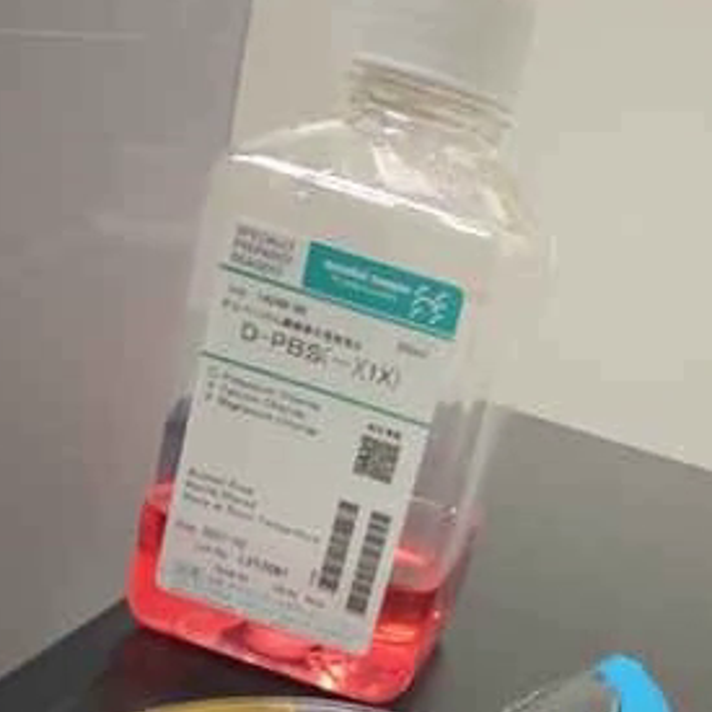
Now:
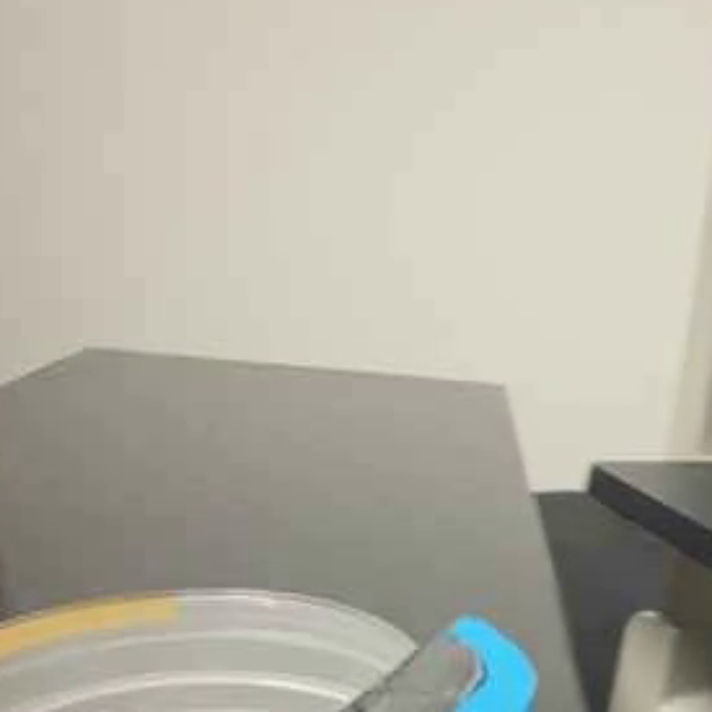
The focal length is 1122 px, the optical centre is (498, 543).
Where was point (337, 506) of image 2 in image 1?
out of view
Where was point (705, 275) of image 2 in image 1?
out of view
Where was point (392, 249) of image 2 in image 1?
out of view
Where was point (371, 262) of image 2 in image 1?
[688, 343]
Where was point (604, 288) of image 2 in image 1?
out of view
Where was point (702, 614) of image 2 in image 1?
out of view
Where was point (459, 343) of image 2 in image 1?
out of view
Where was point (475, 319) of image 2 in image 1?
out of view
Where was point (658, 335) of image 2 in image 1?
out of view
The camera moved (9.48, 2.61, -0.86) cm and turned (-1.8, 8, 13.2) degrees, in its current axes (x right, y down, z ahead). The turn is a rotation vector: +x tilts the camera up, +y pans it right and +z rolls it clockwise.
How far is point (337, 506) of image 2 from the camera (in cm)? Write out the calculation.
In image 1: out of view, so can't triangulate
Depth by eye ≈ 40.3 cm
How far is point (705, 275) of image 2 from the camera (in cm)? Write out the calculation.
In image 1: out of view, so can't triangulate
Depth by eye ≈ 44.9 cm
